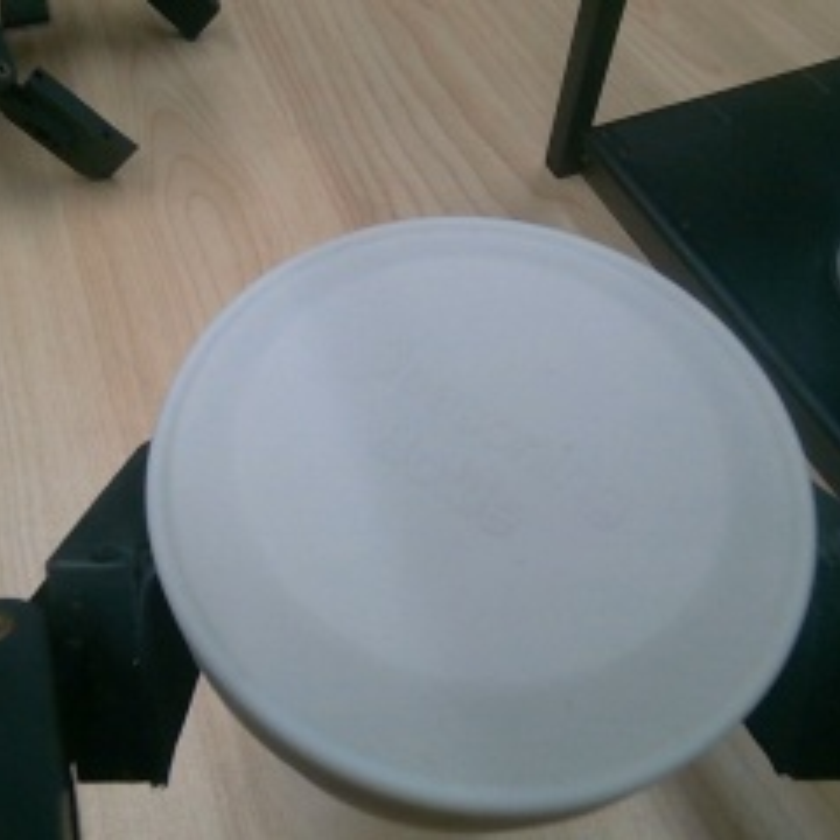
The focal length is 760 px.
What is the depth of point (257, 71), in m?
0.33
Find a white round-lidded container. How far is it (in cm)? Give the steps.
Pixel: (481, 509)
Endpoints: (187, 643), (772, 392)
Size in the image = sqrt((772 - 187)**2 + (643 - 392)**2) = 637 px
True size ~ 6.0 cm
Depth = focal length * true size / size in the image = 760 * 6.0 / 637 = 7.2 cm
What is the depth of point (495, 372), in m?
0.08
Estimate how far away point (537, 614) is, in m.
0.07
